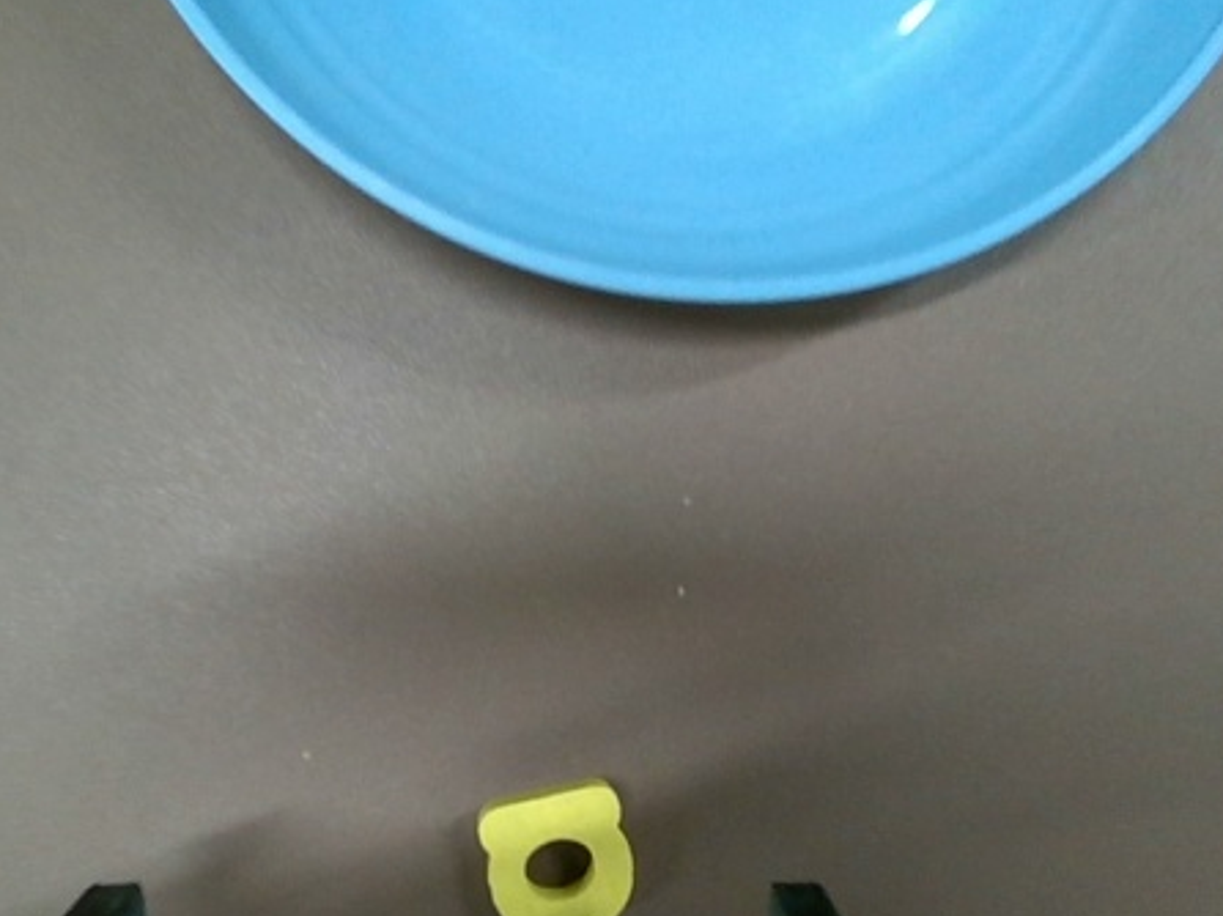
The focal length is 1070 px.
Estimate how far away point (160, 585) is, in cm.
18.2
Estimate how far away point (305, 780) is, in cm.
18.3
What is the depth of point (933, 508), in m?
0.191
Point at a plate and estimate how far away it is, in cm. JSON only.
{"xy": [686, 67], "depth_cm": 18.9}
